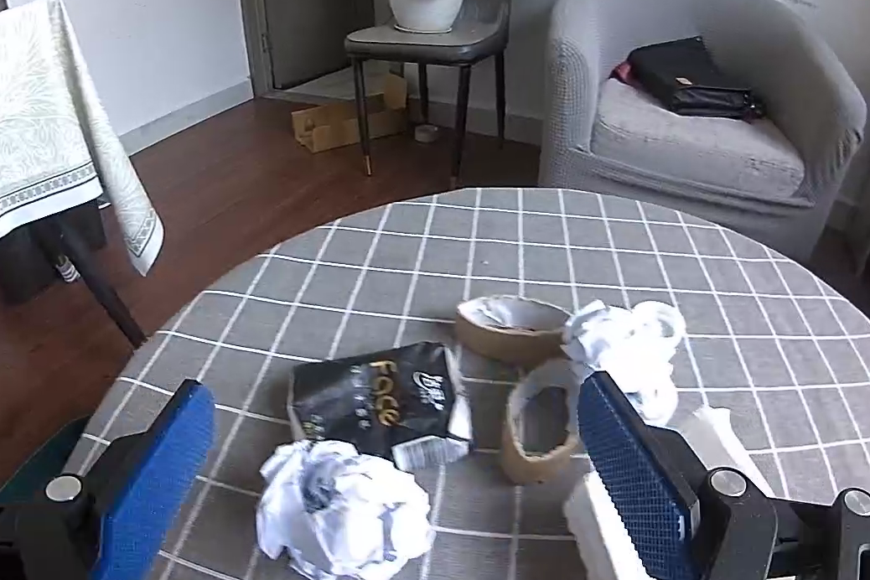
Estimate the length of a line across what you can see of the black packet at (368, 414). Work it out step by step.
True size ≈ 7.5 cm
Endpoints: (292, 429), (466, 396)
Size in the image = √((466 − 292)² + (429 − 396)²) = 177 px
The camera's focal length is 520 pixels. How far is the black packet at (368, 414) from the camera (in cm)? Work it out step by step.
Distance from the camera = focal length × true size / size in the image = 520 × 7.5 / 177 = 22.0 cm
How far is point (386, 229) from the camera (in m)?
0.360
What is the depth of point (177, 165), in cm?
179.3
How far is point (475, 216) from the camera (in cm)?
37.0
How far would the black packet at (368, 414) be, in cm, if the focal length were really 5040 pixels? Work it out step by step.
Distance from the camera = focal length × true size / size in the image = 5040 × 7.5 / 177 = 213.6 cm
